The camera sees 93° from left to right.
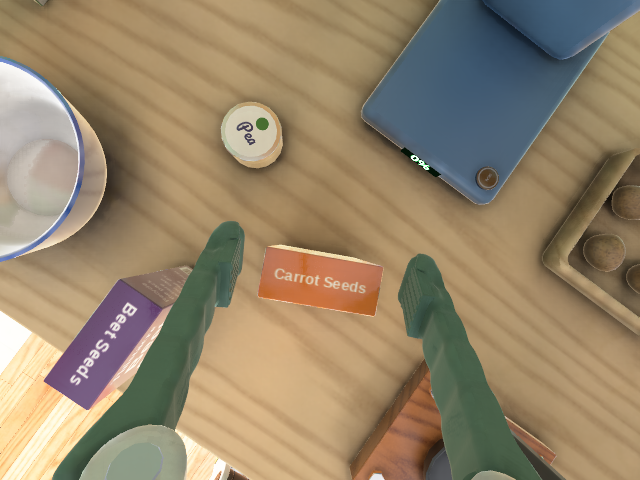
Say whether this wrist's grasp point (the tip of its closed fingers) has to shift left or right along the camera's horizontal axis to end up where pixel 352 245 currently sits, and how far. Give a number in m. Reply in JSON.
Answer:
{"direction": "right", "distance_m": 0.027}

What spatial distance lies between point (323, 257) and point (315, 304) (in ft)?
0.09

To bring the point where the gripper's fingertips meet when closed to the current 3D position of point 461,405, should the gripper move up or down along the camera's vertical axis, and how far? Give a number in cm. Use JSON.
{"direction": "down", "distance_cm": 3.6}

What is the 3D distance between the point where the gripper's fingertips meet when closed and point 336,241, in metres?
0.10

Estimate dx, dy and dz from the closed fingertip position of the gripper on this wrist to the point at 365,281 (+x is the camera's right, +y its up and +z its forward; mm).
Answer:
(24, -10, 2)

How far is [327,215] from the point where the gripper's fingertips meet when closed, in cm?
10.8

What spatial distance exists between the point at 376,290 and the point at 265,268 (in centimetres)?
6.6

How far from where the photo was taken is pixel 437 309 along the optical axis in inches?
5.33

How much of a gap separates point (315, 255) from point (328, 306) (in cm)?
3.1

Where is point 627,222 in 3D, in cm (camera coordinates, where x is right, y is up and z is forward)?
(29.0, 1.6, 28.7)

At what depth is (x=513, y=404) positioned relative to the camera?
0.939 ft

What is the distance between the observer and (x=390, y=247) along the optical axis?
0.28m

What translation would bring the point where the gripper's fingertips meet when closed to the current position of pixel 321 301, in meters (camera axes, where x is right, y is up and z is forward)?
(-0.002, -0.022, 0.000)

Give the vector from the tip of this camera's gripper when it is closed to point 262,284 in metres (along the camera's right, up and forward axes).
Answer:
(-0.035, -0.012, -0.001)

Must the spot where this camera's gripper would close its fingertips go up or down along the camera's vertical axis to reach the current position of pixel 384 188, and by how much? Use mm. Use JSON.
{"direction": "up", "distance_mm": 61}

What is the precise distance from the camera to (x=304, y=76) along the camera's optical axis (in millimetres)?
277

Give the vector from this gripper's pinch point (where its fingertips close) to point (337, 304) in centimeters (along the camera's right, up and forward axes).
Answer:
(0.8, -2.3, 0.1)

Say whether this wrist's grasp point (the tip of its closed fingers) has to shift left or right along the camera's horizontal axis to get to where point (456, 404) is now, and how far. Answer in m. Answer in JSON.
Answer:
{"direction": "right", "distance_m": 0.040}

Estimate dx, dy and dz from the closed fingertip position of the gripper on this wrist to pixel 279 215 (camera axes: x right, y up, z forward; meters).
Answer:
(-0.039, 0.036, 0.099)

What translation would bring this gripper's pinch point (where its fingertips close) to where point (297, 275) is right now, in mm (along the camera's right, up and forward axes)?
(-15, -7, 0)
